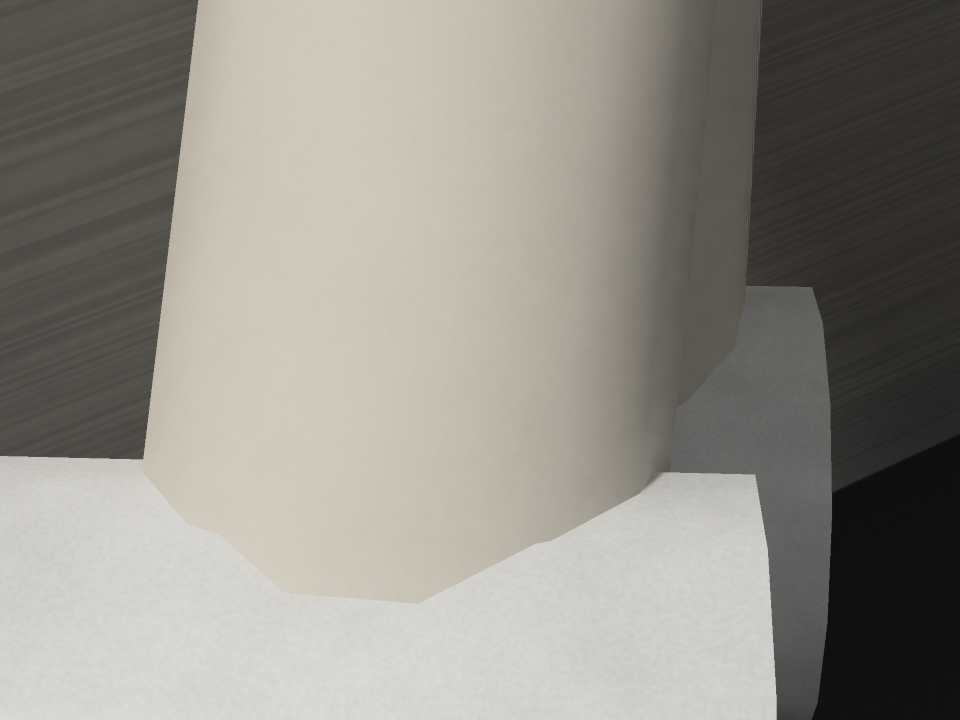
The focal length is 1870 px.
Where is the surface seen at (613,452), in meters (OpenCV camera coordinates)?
(0.018, 0.012, 0.247)

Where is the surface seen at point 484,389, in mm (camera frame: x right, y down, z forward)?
(1, 4, 236)

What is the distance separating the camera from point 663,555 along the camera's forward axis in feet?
0.78

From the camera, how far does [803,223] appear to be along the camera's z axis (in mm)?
567

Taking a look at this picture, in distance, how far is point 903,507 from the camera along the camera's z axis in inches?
24.24

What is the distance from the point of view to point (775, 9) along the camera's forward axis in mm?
496

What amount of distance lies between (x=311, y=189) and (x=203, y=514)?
1.74 inches

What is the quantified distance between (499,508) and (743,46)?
147 mm

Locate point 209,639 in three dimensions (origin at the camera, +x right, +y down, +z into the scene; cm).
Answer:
(-3.3, 3.4, 23.0)

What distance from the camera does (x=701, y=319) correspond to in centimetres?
36.7

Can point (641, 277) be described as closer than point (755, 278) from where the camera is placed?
Yes

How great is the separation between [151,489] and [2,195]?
183mm

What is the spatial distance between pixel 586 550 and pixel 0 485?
8.1 cm

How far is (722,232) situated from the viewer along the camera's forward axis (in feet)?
1.20

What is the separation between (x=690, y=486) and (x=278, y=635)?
0.198 ft

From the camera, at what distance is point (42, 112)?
406 mm

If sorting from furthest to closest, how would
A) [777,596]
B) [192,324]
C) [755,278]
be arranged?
[755,278] → [777,596] → [192,324]

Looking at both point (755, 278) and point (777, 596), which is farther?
point (755, 278)

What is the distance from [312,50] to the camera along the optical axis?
242mm

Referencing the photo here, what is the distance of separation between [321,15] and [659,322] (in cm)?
6.1

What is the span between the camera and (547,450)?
23.9 centimetres

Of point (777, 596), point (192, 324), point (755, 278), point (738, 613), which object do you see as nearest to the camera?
point (738, 613)
